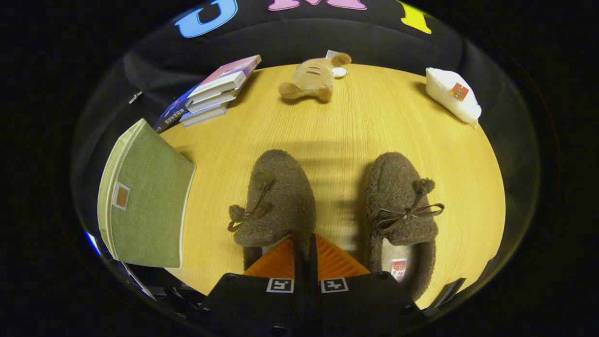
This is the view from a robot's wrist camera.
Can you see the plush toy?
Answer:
Yes
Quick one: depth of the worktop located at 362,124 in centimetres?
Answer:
~27.2 cm
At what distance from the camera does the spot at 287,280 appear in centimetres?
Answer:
~6.4 cm
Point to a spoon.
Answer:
Not in the image
